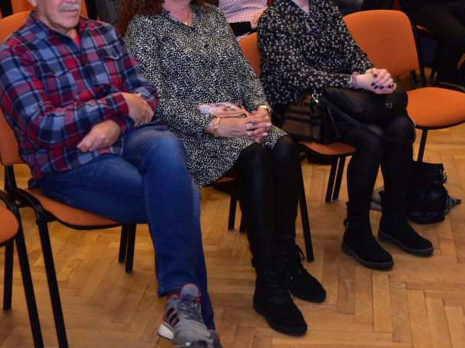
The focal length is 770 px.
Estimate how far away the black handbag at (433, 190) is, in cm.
311.5
